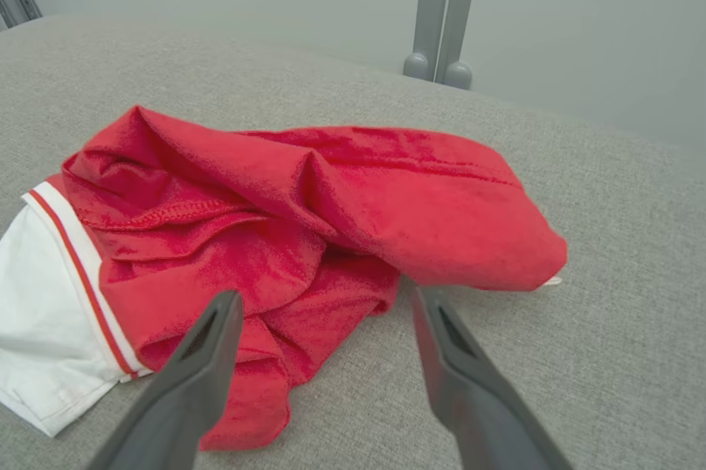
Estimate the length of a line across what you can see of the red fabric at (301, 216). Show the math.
Real span ≈ 15.3 cm
Endpoints: (119, 323), (443, 134)
Span in the image = √((443 - 119)² + (323 - 134)²) = 375 px
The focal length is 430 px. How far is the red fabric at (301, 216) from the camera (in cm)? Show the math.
Depth = focal length · real span / span in the image = 430 · 15.3 / 375 = 17.5 cm
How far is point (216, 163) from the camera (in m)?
0.158
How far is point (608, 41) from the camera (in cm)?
52.0
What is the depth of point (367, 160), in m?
0.187
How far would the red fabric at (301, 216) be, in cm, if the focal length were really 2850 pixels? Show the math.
Depth = focal length · real span / span in the image = 2850 · 15.3 / 375 = 116.3 cm
